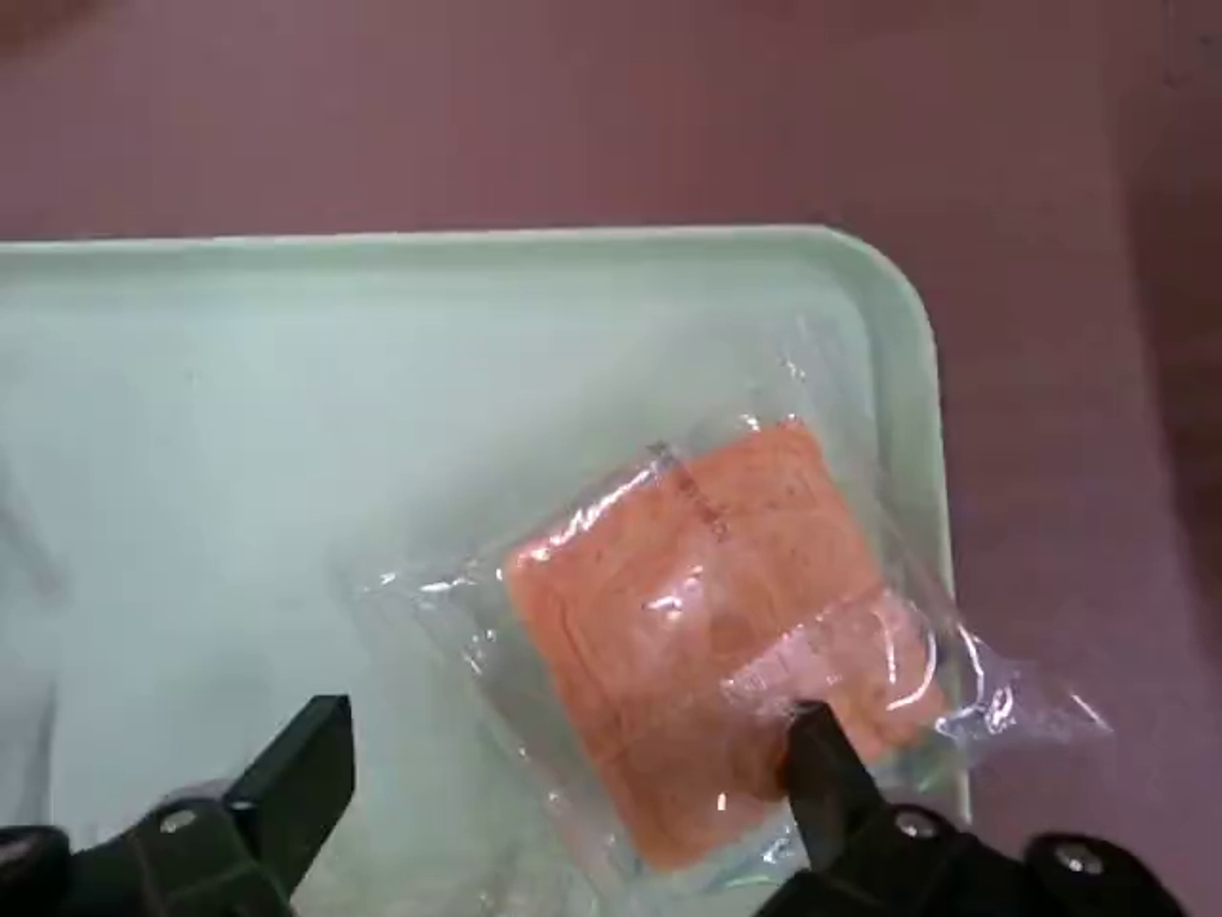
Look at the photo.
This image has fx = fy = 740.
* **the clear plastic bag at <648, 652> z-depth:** 14.8 cm
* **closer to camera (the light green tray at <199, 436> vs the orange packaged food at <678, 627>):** the orange packaged food
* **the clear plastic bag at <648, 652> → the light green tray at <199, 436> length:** 13.9 cm
